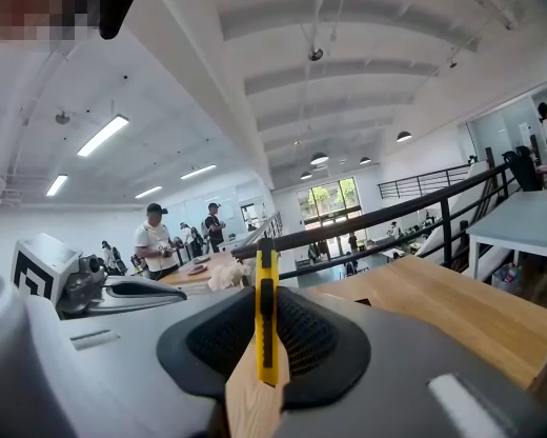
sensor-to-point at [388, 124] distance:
4.9 m
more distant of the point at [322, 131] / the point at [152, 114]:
the point at [322, 131]
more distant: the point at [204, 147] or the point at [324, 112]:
the point at [204, 147]
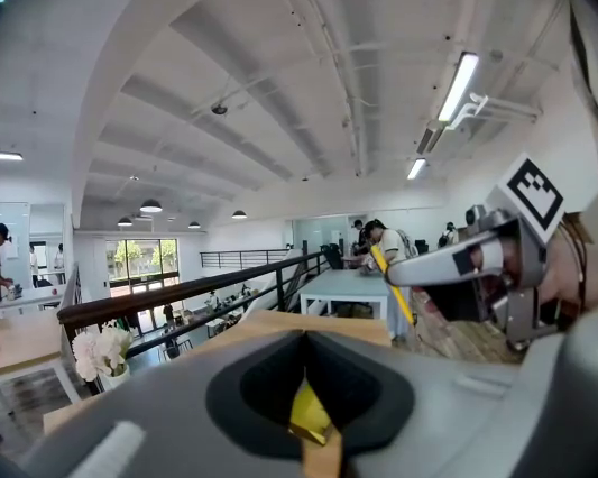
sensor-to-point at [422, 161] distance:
3.1 m
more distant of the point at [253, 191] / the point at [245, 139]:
the point at [253, 191]
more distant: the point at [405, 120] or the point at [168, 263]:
the point at [168, 263]
